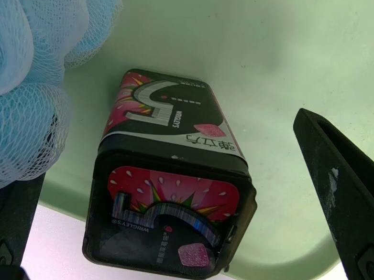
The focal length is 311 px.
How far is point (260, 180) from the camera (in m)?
0.174
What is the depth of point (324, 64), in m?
0.145
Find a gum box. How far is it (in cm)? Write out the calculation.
Position in the image: (169, 174)
Endpoints: (94, 162), (255, 189)
Span in pixels = √((255 - 94)² + (189 - 162)²) = 163 px
True span ≈ 4.2 cm
Distance = focal length · true span / span in pixels = 311 · 4.2 / 163 = 8.0 cm
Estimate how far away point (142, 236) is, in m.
0.087
